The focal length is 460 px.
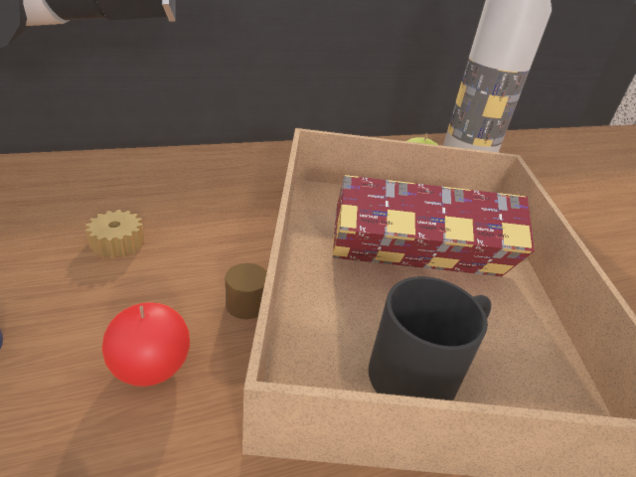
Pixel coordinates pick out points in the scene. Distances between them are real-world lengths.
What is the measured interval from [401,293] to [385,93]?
776 millimetres

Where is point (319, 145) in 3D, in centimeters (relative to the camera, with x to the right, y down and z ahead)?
(0.2, -12.3, 60.4)

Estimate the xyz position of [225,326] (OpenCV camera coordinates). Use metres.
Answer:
(-0.084, 0.079, 0.410)

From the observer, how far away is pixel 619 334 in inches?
14.81

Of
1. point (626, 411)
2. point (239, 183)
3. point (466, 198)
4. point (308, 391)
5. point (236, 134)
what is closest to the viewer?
point (308, 391)

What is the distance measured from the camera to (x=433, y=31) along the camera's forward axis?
0.99m

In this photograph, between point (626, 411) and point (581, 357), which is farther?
point (581, 357)

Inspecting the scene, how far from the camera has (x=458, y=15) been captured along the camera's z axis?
98.9cm

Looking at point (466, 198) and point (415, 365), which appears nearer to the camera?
point (415, 365)

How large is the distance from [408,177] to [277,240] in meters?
0.29

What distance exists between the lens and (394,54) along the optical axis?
0.99m

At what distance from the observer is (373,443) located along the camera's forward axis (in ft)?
1.00

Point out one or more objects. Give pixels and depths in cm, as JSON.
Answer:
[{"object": "mug", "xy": [431, 322], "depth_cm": 39.1}, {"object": "cylinder", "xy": [244, 290], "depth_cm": 39.9}, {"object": "gear", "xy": [115, 234], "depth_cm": 46.2}, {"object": "box", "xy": [431, 227], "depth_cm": 44.7}]

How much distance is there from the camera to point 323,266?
0.49 m

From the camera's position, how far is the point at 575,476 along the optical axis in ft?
1.05

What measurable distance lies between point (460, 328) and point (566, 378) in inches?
4.69

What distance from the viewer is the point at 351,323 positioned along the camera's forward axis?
0.43m

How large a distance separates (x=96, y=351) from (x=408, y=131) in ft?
3.04
